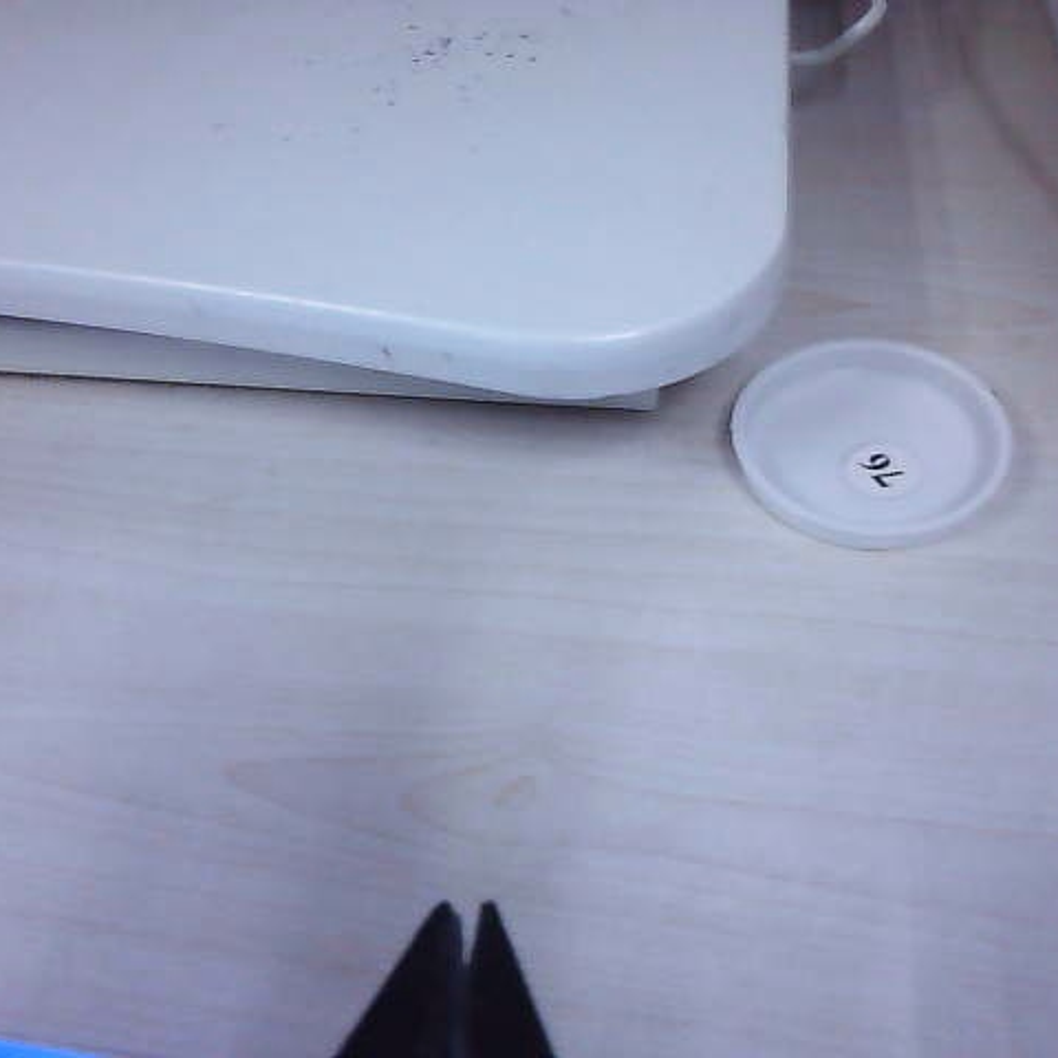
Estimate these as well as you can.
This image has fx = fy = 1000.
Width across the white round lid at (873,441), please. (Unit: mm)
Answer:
approx. 70 millimetres
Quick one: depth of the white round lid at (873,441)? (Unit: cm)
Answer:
approx. 26.4 centimetres
